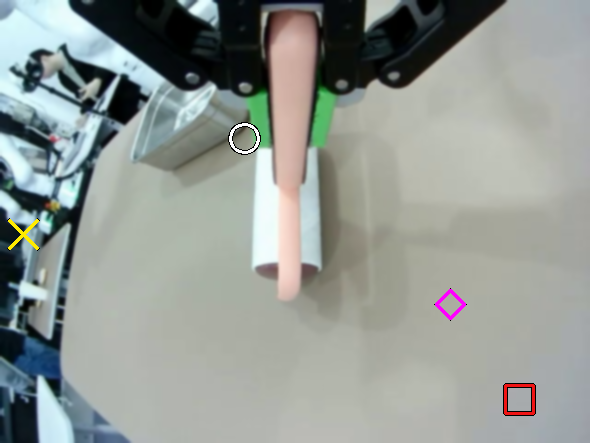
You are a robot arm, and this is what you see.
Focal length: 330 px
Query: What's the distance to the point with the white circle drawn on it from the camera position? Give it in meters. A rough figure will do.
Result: 0.33 metres
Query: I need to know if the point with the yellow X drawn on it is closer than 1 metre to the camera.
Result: no
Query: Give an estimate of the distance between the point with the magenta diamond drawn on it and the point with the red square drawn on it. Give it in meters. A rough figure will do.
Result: 0.07 metres
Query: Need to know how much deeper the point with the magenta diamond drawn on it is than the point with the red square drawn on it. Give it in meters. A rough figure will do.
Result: 0.04 metres
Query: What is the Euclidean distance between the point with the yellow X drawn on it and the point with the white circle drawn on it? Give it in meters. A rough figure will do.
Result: 4.30 metres
